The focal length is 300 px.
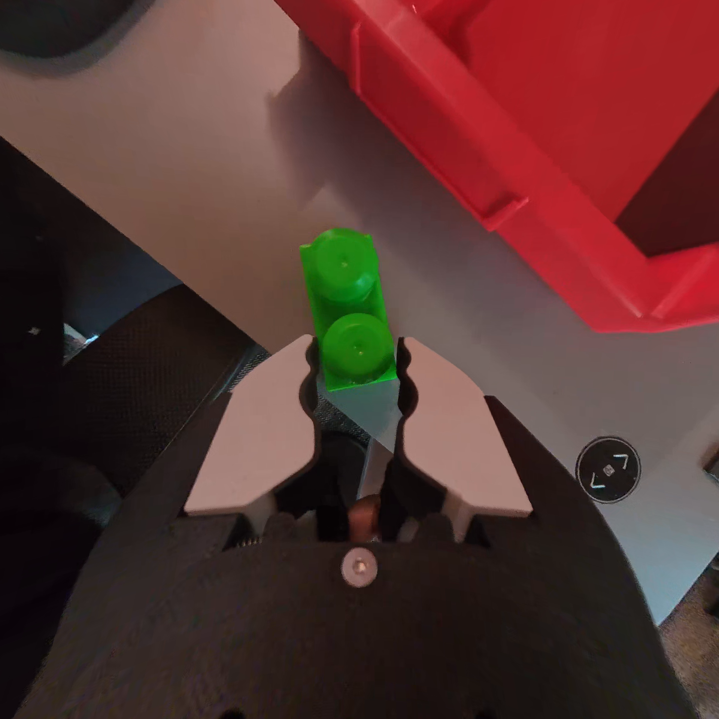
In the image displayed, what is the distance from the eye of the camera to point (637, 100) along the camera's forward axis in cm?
15.0

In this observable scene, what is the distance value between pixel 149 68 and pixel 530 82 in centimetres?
18.0

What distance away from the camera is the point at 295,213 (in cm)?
14.5

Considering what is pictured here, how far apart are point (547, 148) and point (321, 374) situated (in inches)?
6.15

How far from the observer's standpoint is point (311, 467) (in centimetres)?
7.1

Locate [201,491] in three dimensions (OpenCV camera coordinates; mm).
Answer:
(-34, 29, 65)

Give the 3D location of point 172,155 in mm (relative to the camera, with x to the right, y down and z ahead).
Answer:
(-87, -95, 141)

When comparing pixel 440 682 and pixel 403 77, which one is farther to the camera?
pixel 403 77

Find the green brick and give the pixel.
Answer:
(348,311)

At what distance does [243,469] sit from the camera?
0.229ft

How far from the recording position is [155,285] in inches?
11.00

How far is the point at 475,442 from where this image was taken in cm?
7.8

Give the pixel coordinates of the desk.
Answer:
[194, 163]

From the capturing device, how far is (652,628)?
0.047 meters

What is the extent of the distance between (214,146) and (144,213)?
0.046 m

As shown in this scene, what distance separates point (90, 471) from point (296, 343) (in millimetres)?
194

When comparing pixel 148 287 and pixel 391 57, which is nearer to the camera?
pixel 391 57

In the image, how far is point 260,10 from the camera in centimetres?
14.1
